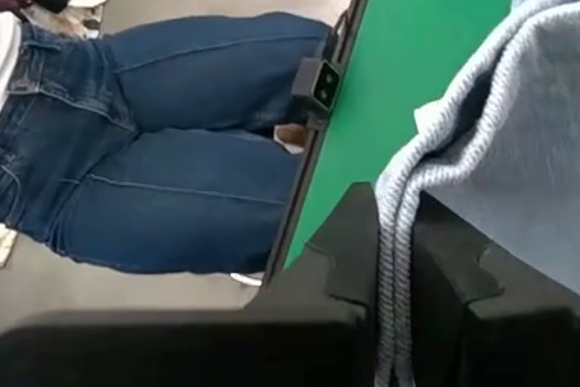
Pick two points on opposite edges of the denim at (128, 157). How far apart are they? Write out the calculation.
Real span ≈ 38.4 cm
Opposite edges: (104, 266), (158, 24)
Span in pixels = sqrt((158 - 104)^2 + (266 - 24)^2) = 248 px
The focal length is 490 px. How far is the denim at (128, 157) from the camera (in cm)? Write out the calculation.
Distance = focal length * real span / span in pixels = 490 * 38.4 / 248 = 75.9 cm
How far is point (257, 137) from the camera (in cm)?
74.5
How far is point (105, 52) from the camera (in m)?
0.77
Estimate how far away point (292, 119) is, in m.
0.78
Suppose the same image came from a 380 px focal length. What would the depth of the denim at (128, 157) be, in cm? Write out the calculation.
Distance = focal length * real span / span in pixels = 380 * 38.4 / 248 = 58.8 cm
